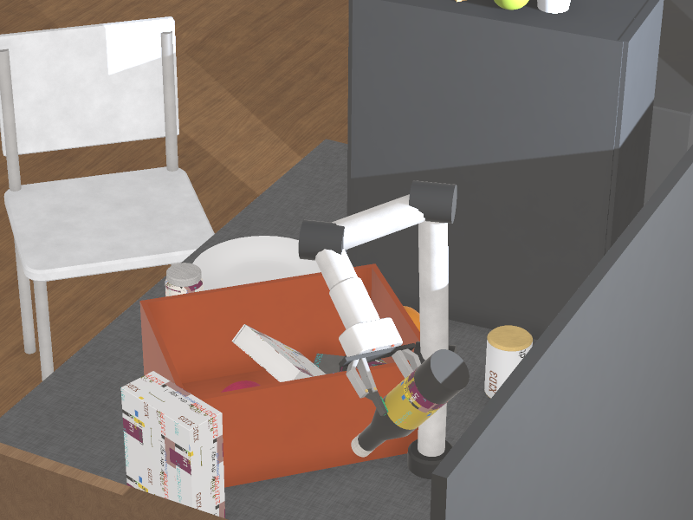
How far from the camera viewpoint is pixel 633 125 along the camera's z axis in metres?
3.109

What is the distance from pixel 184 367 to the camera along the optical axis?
3.137 metres

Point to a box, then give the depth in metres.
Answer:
[173,444], 2.749 metres

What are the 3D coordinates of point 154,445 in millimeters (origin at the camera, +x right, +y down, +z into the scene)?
(-282, 273, 2789)

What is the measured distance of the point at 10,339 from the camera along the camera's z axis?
4.788 meters

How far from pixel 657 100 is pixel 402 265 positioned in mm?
1342

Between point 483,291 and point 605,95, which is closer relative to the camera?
point 605,95

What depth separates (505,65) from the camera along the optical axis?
3.052 metres

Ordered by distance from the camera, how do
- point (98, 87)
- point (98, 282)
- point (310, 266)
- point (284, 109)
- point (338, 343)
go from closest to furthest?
point (338, 343), point (310, 266), point (98, 87), point (98, 282), point (284, 109)

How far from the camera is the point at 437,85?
3121mm

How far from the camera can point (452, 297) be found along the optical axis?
3.309m

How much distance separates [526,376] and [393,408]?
0.667 ft

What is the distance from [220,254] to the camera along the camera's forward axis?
3491 mm

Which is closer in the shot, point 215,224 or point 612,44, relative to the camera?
point 612,44

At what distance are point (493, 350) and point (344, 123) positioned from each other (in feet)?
9.347

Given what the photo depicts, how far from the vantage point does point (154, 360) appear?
3.006 m

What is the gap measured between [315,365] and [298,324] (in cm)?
7.6

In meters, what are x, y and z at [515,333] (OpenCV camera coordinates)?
(0.276, 0.119, 3.094)

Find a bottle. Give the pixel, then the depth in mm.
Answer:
(415,399), 2482 mm
